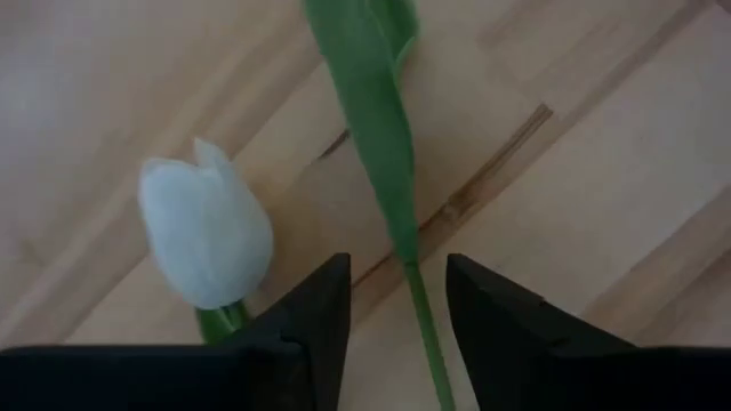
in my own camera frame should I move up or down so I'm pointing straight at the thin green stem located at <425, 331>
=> down
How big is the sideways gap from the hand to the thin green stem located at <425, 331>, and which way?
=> right: 8 millimetres
